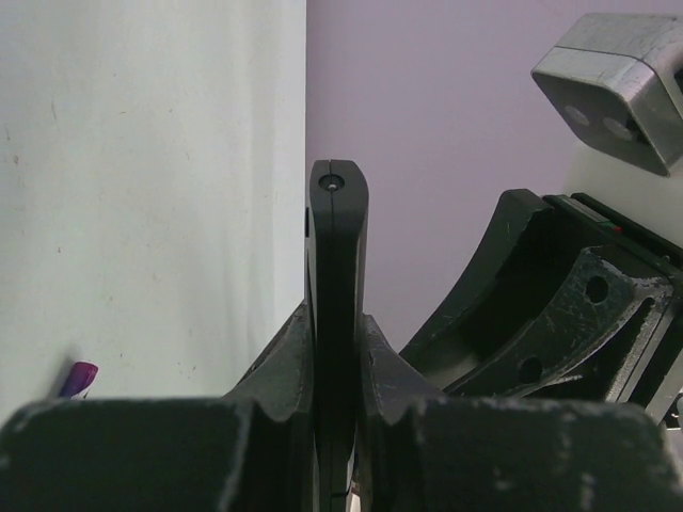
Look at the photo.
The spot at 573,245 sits 6.2 inches from the camera.
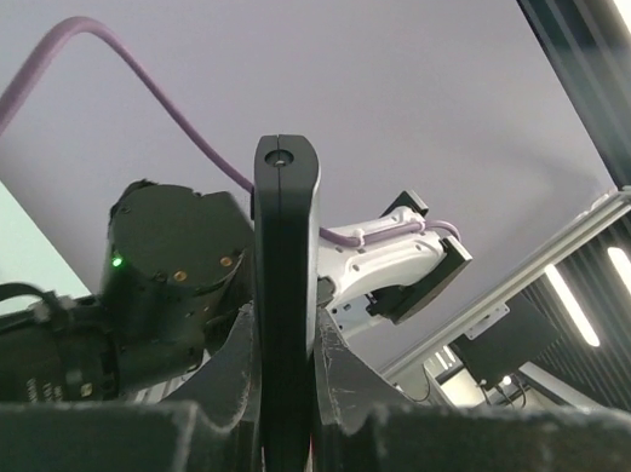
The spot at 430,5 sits 34.1 inches from the camera.
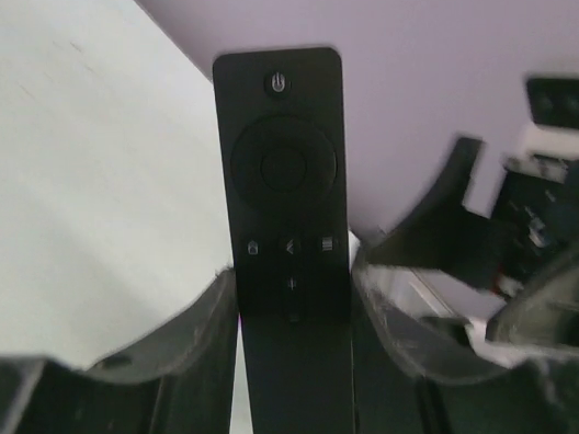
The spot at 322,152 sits 5.0 inches from the camera.
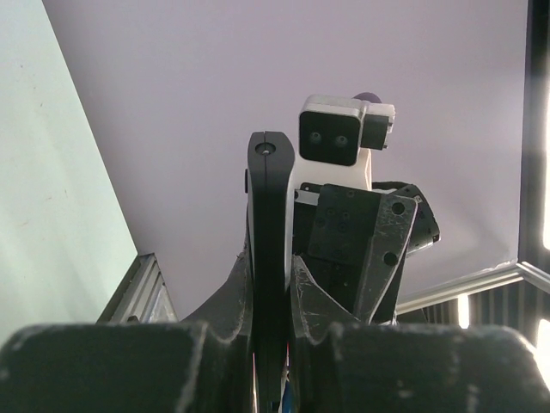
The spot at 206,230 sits 29.9 inches from the camera.
